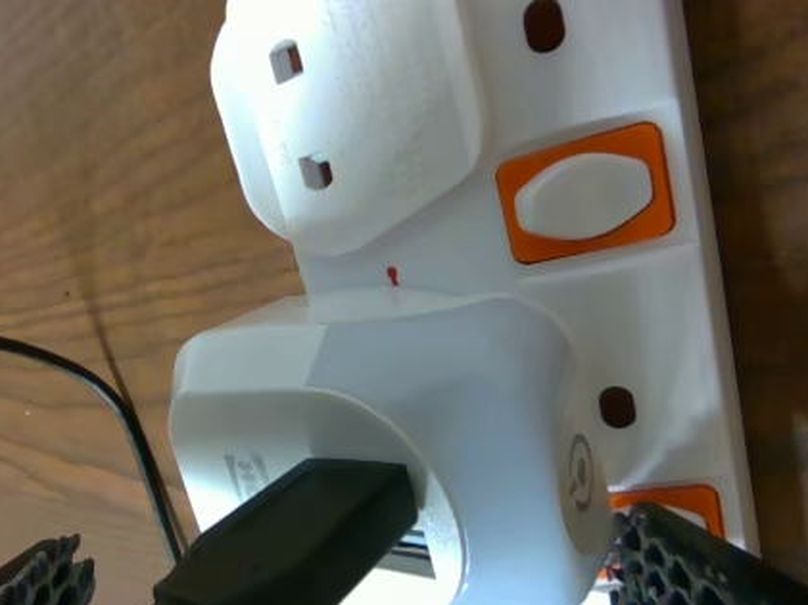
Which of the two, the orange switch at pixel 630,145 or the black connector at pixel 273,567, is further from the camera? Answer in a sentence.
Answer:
I think the orange switch.
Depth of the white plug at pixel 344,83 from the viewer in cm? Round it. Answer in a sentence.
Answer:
I'd estimate 10 centimetres.
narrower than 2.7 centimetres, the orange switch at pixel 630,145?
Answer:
Yes.
